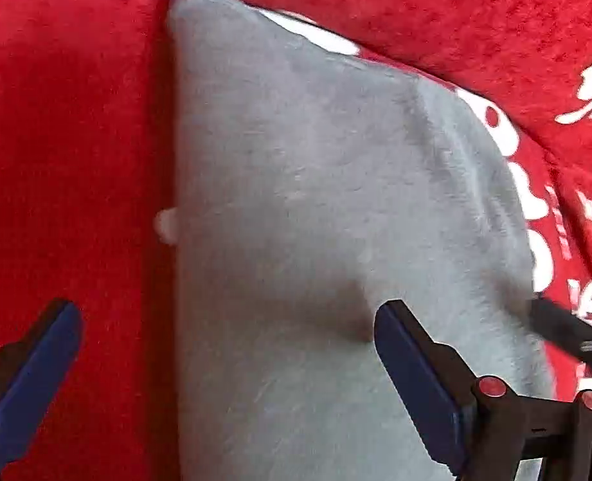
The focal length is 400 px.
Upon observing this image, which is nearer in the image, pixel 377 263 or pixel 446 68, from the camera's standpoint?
pixel 377 263

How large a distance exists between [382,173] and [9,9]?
0.673 ft

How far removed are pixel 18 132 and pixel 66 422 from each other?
0.120 metres

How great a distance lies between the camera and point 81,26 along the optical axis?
15.6 centimetres

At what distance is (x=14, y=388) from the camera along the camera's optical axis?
0.212 ft

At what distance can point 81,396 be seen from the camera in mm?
124

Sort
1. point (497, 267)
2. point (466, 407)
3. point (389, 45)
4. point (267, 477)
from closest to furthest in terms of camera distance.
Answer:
point (466, 407) → point (267, 477) → point (497, 267) → point (389, 45)

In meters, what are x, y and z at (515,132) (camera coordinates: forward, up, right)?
(0.357, 0.102, 0.231)

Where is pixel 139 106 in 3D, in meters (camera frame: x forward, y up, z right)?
(0.164, 0.061, -0.070)

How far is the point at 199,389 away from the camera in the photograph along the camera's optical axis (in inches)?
4.80

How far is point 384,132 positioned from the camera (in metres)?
0.191

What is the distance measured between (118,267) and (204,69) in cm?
8.8

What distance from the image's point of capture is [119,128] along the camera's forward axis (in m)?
0.157

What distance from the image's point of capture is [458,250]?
0.609 feet

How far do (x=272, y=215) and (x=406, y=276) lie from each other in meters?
0.064

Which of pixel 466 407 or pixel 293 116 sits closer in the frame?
pixel 466 407

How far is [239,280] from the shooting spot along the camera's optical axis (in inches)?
5.19

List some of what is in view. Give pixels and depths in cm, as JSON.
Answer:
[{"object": "folded grey garment", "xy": [326, 218], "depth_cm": 14.9}]
